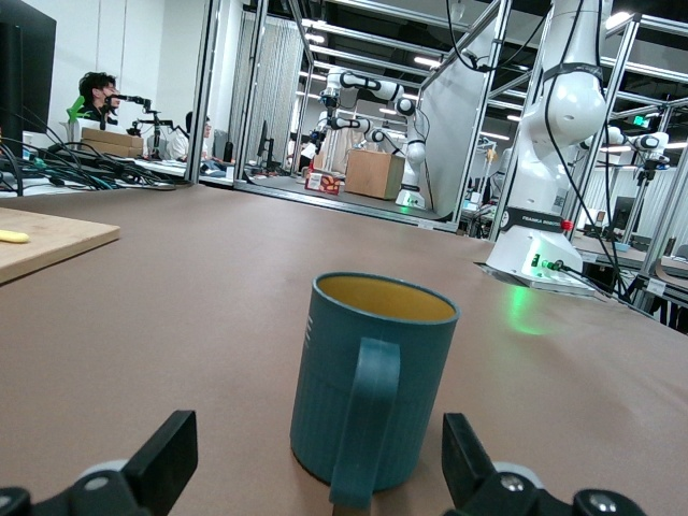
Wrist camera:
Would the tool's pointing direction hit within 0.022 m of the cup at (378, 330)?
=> nope
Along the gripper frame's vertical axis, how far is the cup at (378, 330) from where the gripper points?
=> up 0.030 m
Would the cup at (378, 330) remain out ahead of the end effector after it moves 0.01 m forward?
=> yep
